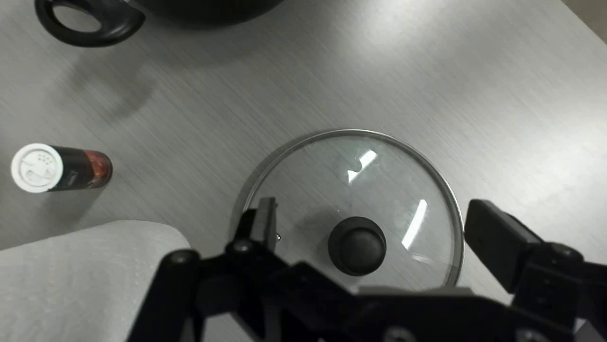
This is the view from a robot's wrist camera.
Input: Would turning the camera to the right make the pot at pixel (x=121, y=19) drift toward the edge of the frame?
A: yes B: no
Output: A
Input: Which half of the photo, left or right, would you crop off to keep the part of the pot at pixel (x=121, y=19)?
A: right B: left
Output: A
